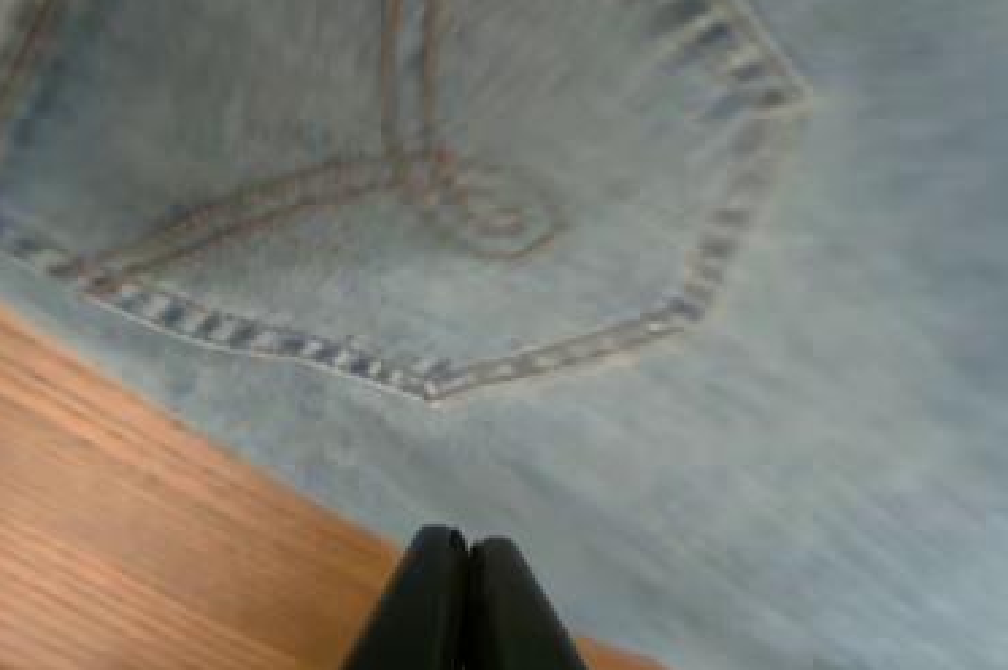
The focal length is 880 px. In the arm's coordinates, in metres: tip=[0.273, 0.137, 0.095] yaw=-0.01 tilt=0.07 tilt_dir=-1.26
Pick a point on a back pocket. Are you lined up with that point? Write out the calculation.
Back pocket: at (387, 152)
Spot straight below the gripper: (456, 167)
Gap right in the picture ~ -0.015 m
Gap up in the picture ~ 0.003 m
Picture right, in the arm's axes = (cos(yaw), sin(yaw)) = (cos(-0.01), sin(-0.01)) = (1.000, -0.010)
Picture up, in the arm's axes = (-sin(yaw), cos(yaw)) = (0.010, 1.000)
Move = gap right * picture right + gap up * picture up = -0.015 * (1.000, -0.010) + 0.003 * (0.010, 1.000) = (-0.015, 0.003) m
Target = tip + move = (0.273, 0.137) + (-0.015, 0.003) = (0.258, 0.140) m
Distance to move = sqrt((-0.015)**2 + 0.003**2) = 0.015 m
Lined up (within 0.02 m)? 0.015 < 0.02, so yes
